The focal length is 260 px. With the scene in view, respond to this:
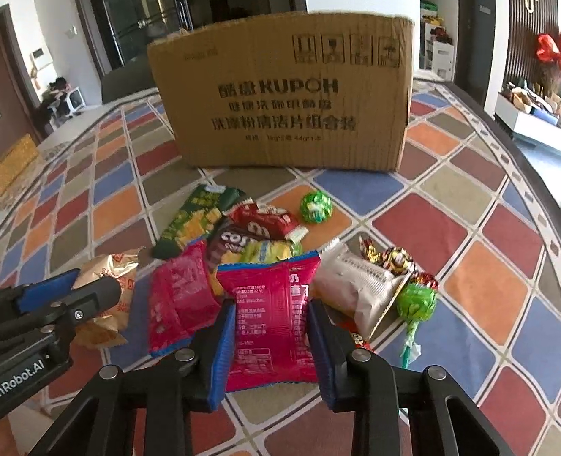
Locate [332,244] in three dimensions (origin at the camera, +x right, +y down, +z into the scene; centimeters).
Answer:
(3.6, 1.2, 17.8)

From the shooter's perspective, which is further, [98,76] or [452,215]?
[98,76]

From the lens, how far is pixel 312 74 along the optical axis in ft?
0.58

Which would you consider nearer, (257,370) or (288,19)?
(257,370)

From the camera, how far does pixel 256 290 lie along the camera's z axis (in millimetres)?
114

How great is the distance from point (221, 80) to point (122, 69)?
3.153 ft

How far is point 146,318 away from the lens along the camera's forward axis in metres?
0.16

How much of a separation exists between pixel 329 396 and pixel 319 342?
2.3 cm

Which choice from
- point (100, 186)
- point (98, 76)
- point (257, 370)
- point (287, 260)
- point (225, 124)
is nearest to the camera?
point (257, 370)

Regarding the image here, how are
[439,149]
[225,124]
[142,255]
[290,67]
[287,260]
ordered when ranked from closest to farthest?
[287,260]
[290,67]
[142,255]
[225,124]
[439,149]

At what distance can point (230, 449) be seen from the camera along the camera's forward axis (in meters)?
0.10

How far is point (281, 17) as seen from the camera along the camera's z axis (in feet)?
0.47

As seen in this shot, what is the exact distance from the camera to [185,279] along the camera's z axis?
155mm

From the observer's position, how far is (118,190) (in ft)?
0.94

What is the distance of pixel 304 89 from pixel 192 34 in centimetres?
10.5

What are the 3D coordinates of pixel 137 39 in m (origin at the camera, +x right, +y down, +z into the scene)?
(-0.989, -1.353, 1.274)

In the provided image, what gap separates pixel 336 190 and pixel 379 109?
8.3 cm

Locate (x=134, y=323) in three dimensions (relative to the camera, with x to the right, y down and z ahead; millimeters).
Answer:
(-108, 70, 162)

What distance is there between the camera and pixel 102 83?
785mm

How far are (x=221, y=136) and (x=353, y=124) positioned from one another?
0.12 m

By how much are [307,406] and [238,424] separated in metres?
0.04

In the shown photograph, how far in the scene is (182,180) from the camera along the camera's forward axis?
274mm

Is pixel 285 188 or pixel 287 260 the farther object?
pixel 285 188
